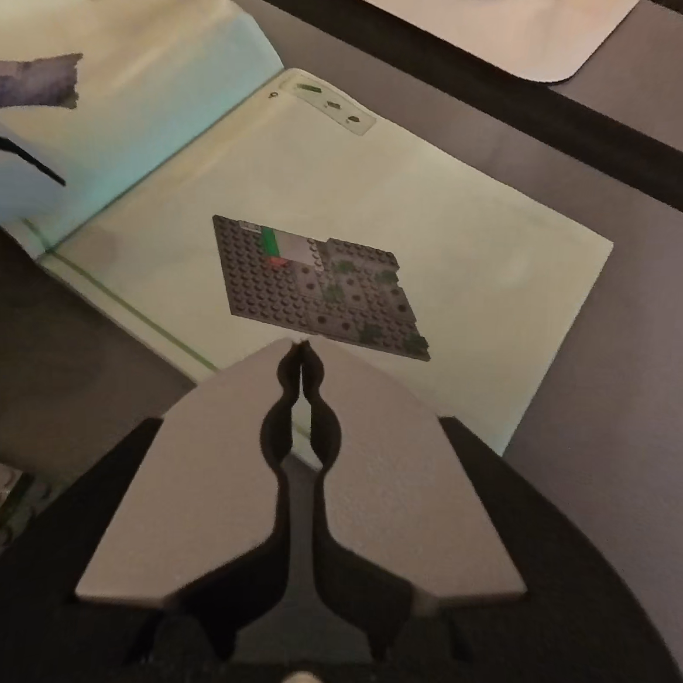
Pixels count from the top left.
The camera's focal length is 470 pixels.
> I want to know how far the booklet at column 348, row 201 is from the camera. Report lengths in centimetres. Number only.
23.3
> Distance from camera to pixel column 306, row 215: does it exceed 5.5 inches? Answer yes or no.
yes
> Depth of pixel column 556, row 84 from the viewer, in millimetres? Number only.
308
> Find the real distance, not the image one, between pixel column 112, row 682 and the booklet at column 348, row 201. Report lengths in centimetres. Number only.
21.5
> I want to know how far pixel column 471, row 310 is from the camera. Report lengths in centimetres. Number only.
21.2
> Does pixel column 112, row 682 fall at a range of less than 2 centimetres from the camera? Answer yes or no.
no
